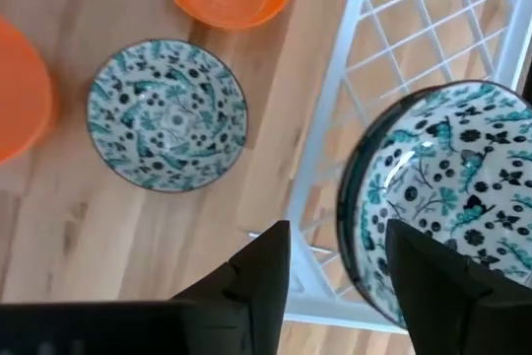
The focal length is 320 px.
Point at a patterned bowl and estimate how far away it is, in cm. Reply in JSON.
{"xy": [168, 119], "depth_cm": 29.5}
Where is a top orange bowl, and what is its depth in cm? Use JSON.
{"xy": [244, 15], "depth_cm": 27.9}
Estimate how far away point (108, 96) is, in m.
0.25
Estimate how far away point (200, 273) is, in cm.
32.5
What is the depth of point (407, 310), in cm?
8.8
